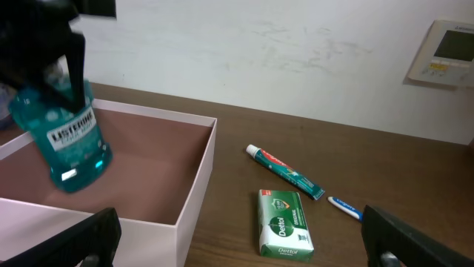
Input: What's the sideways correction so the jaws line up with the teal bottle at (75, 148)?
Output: 18.4cm to the left
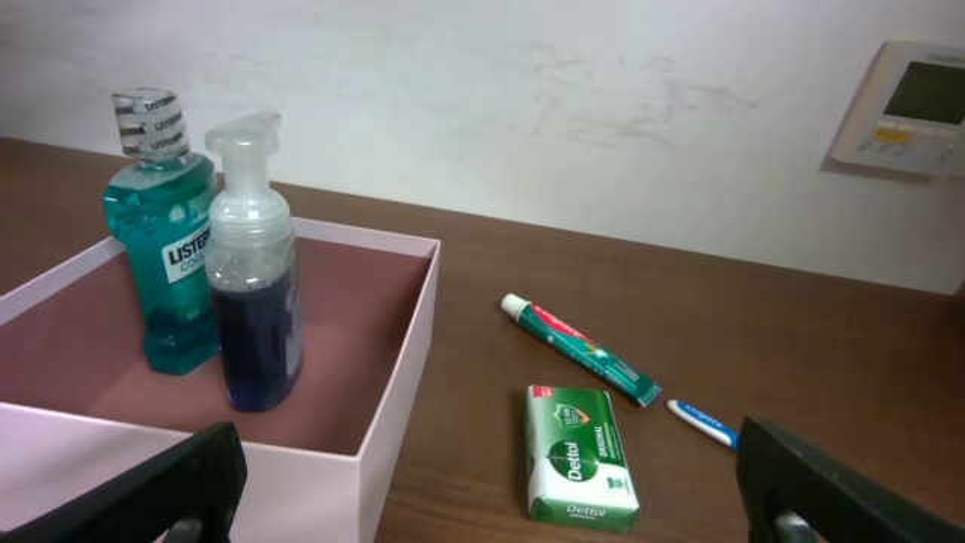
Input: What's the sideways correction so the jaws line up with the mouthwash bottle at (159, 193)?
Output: 17.6cm to the left
